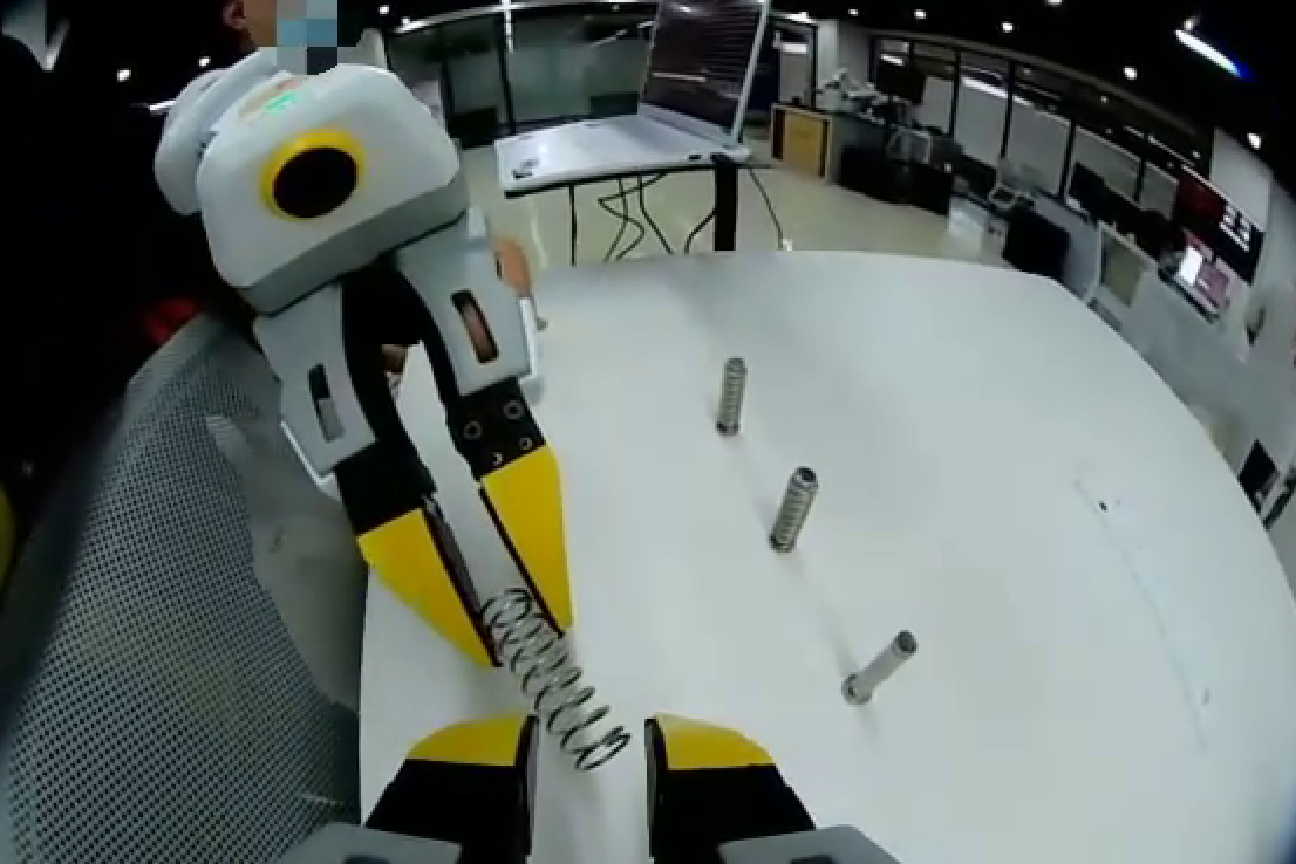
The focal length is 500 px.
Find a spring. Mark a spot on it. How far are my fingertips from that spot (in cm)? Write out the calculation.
Where the fingertips would meet: pixel (596, 730), depth ≈ 12.5 cm
Spring: pixel (528, 645), depth ≈ 12.7 cm
Ahead = object depth − fingertip depth = 12.7 − 12.5 = 0.2 cm
Right of the fingertips ≈ -1.8 cm
Down from the fingertips ≈ -2.5 cm
Distance = √(ahead² + right² + down²) = √(0.2² + (-1.8)² + (-2.5)²) = 3.1 cm
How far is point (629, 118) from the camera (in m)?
0.594
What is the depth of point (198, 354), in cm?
22.6
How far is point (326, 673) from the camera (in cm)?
25.2
